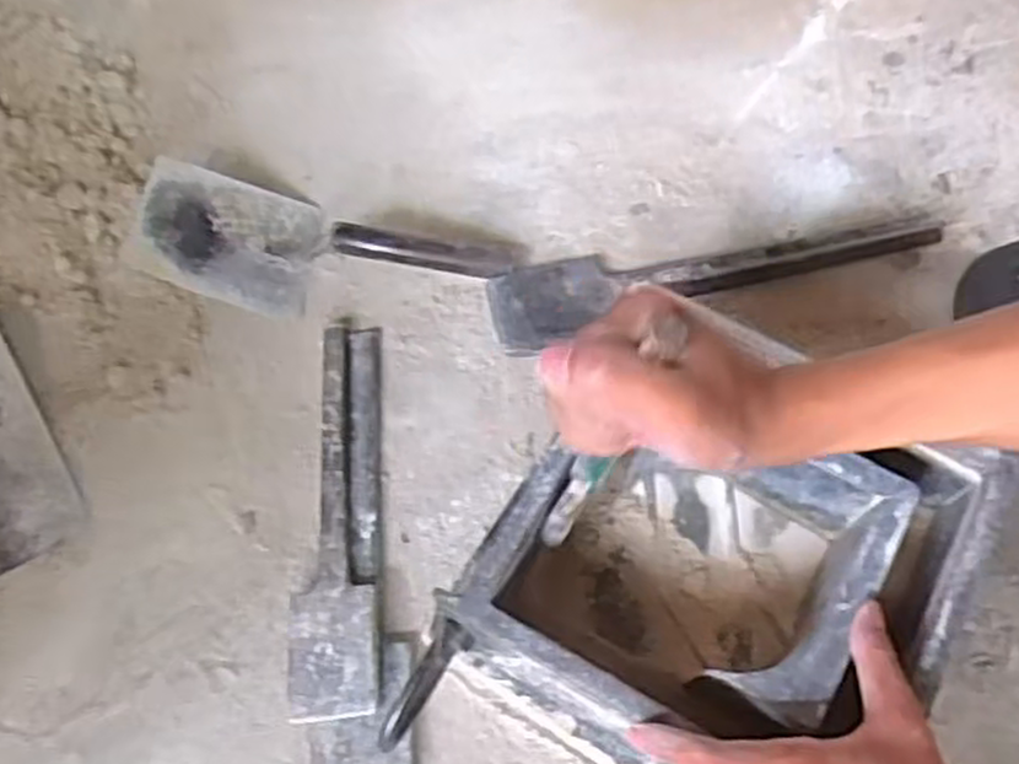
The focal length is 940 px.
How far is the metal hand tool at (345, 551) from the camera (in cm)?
64.2
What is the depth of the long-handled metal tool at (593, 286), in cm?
70.4
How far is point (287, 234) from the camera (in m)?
0.69
